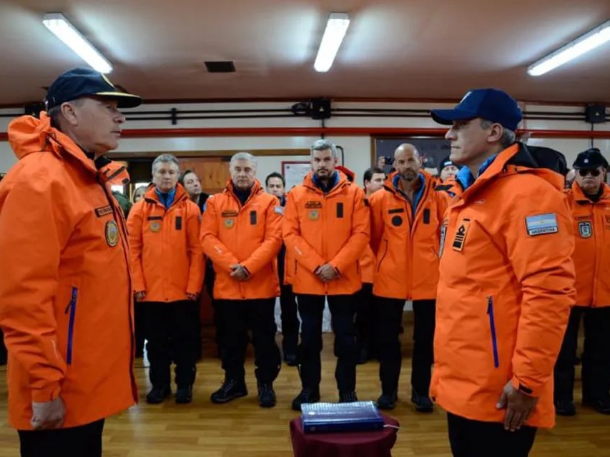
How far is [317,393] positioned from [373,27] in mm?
3258

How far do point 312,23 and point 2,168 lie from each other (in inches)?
197

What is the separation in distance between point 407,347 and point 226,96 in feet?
13.4

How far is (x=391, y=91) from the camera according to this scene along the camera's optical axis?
5.97m

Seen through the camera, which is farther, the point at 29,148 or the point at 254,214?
the point at 254,214

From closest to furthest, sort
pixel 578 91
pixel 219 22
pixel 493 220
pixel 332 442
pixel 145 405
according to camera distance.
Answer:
pixel 493 220, pixel 332 442, pixel 145 405, pixel 219 22, pixel 578 91

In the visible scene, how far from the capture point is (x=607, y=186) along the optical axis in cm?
308

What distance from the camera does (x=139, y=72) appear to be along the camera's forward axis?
199 inches

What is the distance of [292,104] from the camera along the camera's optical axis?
621 cm

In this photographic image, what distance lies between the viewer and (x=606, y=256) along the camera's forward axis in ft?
9.85

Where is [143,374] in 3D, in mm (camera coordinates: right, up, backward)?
(-1455, -1315, -3837)

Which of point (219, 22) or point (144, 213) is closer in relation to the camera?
point (144, 213)

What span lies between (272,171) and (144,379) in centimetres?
340

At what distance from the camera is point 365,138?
6283 mm

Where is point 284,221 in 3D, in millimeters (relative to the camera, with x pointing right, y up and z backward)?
(-147, 50, -3122)

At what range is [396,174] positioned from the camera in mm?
3127

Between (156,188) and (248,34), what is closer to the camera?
(156,188)

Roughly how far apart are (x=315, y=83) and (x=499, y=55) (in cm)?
217

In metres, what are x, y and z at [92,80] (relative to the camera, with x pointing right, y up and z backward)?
(-0.69, 0.48, -1.38)

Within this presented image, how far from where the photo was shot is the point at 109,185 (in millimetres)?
1526

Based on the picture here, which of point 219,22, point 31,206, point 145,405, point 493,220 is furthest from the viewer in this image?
point 219,22

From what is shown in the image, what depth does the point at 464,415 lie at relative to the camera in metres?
1.36

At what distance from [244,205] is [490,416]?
2274 millimetres
